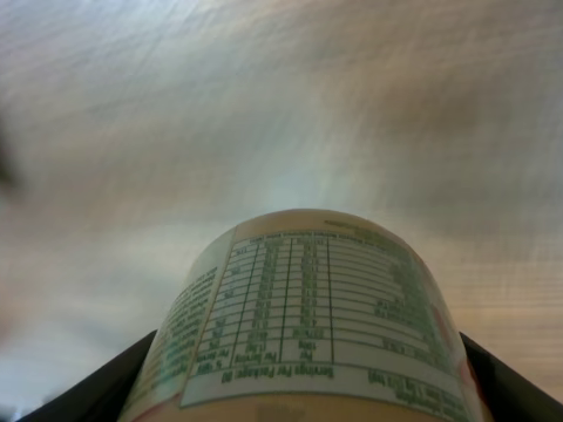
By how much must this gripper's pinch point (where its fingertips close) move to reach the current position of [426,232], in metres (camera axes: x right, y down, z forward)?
(0.054, -0.025, 0.060)

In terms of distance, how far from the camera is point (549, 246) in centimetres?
14.2

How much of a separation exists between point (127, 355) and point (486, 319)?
169 millimetres

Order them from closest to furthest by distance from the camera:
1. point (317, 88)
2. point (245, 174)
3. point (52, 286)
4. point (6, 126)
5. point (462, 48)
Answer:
point (462, 48), point (317, 88), point (245, 174), point (6, 126), point (52, 286)

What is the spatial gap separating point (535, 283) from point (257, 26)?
0.152m

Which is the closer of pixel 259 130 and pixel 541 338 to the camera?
pixel 259 130

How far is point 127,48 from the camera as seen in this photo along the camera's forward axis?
0.138m

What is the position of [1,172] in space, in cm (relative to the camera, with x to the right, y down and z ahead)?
(-14.7, -2.0, 20.9)

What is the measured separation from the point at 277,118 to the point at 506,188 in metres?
0.087

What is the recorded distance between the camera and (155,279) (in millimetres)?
239

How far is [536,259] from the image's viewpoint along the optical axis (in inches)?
5.82

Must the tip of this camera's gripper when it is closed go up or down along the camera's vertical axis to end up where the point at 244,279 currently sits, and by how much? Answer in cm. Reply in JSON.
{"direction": "up", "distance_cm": 2.2}

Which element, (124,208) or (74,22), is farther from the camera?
(124,208)

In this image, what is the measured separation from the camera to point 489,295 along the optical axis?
0.169 m

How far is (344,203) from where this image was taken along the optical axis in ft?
0.515

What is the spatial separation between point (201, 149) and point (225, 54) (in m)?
0.043

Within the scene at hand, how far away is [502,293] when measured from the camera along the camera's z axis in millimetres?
166

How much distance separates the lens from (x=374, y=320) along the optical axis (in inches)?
2.49

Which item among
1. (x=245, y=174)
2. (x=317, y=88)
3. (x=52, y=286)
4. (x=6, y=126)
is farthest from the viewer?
(x=52, y=286)

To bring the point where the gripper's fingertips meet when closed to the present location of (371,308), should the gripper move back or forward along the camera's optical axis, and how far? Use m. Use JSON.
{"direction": "back", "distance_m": 0.029}

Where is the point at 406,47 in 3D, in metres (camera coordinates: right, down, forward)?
(0.037, -0.049, 0.111)

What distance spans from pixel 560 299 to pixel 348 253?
140 millimetres

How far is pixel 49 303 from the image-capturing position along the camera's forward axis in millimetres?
308

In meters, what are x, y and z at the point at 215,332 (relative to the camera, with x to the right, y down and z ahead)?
(-0.011, 0.020, 0.064)

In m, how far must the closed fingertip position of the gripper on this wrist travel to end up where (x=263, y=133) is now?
0.083

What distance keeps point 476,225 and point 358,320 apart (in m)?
0.106

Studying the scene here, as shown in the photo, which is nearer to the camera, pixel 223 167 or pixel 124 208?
pixel 223 167
